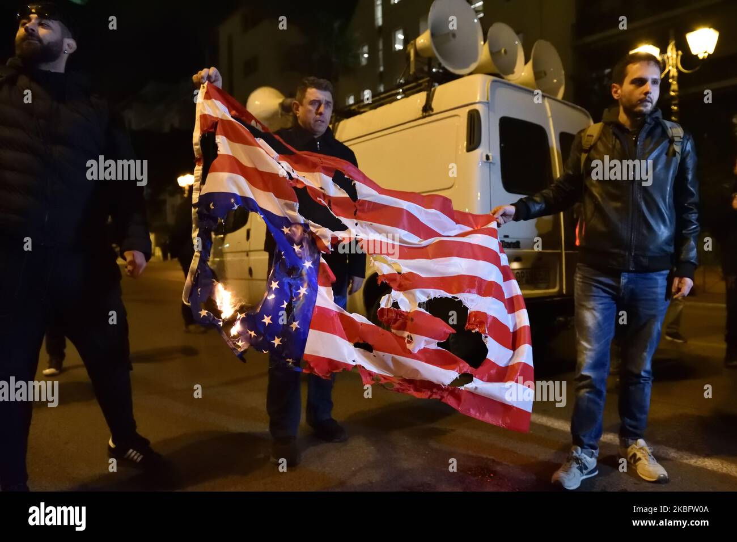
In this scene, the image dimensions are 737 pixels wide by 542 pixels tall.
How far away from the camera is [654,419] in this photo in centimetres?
402

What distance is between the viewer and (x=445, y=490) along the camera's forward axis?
114 inches

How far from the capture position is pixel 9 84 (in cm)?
271

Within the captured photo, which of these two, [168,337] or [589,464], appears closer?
[589,464]

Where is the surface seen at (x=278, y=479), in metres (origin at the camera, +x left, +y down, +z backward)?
(0.51, 1.18, -3.07)

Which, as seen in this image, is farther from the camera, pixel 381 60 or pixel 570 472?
pixel 381 60

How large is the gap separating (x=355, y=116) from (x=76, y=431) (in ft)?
14.1

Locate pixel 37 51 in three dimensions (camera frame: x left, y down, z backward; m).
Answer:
(1.65, -1.09, -2.71)

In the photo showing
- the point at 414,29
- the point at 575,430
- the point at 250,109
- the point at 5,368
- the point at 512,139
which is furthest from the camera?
the point at 414,29

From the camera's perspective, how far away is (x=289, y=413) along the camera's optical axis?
3223mm

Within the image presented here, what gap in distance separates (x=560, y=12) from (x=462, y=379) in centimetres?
2078

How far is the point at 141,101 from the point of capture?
4319cm

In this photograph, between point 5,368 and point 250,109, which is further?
point 250,109

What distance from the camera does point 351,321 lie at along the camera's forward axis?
9.17ft

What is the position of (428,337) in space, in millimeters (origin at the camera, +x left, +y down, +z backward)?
(-306, 341, -2785)

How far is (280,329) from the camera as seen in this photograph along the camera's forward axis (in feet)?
8.79

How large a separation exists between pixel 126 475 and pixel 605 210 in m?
3.13

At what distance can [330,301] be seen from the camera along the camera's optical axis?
282 cm

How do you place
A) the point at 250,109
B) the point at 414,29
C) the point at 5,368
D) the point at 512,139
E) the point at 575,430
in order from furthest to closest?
the point at 414,29 → the point at 250,109 → the point at 512,139 → the point at 575,430 → the point at 5,368

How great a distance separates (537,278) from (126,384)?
144 inches

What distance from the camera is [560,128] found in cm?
556

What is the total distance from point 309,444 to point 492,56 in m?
4.22

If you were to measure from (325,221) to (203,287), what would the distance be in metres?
0.73
